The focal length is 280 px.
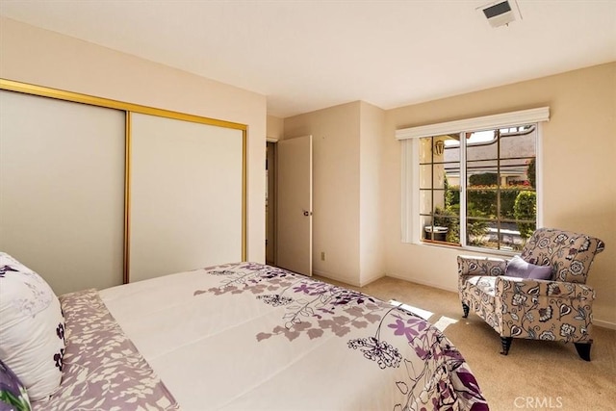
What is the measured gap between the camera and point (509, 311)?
2.11m

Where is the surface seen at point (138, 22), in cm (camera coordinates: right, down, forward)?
(-119, -128, 199)

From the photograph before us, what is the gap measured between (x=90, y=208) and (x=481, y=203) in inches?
157

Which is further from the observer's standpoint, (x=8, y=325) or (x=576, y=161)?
(x=576, y=161)

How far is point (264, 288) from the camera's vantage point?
5.36 ft

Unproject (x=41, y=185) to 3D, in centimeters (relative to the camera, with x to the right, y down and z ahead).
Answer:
(-195, -15, 209)

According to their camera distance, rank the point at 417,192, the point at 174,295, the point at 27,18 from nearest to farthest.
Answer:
1. the point at 174,295
2. the point at 27,18
3. the point at 417,192

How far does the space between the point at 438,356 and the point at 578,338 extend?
1688mm

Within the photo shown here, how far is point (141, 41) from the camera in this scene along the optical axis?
224cm

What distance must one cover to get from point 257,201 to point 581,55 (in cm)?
332

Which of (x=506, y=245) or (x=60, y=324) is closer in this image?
(x=60, y=324)

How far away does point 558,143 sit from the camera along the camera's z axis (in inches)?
111

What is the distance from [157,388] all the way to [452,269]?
11.4ft

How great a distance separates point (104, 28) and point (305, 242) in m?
3.03

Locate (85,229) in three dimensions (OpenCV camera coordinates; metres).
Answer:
(-1.79, 0.19, 2.29)

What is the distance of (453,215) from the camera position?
3.64 m

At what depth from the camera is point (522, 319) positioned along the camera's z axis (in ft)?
6.84

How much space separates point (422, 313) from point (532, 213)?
5.33ft

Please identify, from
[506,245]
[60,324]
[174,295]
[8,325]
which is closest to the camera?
[8,325]

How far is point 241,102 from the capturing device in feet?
10.4

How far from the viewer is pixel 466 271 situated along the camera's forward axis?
271 centimetres

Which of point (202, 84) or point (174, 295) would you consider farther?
point (202, 84)

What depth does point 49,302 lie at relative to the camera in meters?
0.99
